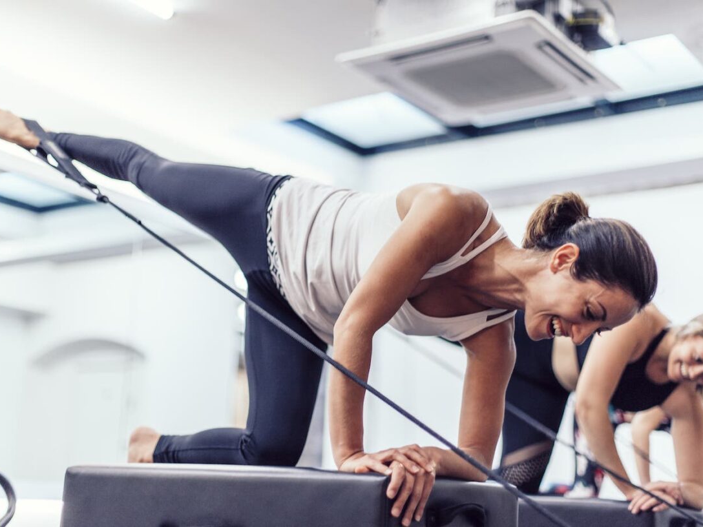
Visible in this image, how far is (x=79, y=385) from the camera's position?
3507 mm

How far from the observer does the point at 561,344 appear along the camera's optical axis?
2087 millimetres

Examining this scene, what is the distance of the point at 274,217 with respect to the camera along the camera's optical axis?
1524 millimetres

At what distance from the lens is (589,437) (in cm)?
192

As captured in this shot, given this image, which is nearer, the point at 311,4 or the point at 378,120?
the point at 311,4

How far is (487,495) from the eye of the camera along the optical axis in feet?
3.64

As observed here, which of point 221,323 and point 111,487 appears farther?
point 221,323

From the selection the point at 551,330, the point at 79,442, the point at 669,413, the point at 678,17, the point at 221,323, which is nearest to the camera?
the point at 551,330

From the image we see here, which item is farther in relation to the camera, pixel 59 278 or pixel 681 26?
pixel 59 278

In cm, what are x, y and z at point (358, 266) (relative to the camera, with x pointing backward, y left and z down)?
(-140, -1, 0)

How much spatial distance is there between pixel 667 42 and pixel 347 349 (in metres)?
2.83

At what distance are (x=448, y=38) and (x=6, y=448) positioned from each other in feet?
7.09

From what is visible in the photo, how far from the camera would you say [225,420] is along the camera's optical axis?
4065 mm

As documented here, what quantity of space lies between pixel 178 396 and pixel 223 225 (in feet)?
8.12

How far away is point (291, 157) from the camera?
14.5 ft

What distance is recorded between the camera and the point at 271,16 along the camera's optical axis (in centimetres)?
286

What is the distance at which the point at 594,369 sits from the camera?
1872 millimetres

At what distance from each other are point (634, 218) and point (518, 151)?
0.69 meters

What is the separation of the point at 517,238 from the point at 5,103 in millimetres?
2473

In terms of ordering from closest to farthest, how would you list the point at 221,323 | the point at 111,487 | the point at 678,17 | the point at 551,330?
the point at 111,487 < the point at 551,330 < the point at 678,17 < the point at 221,323

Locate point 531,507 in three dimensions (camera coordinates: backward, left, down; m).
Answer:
(-1.43, -0.30, 0.41)

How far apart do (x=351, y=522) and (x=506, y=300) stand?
1.65 ft

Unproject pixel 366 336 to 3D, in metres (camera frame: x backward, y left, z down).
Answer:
(-1.18, -0.02, 0.10)
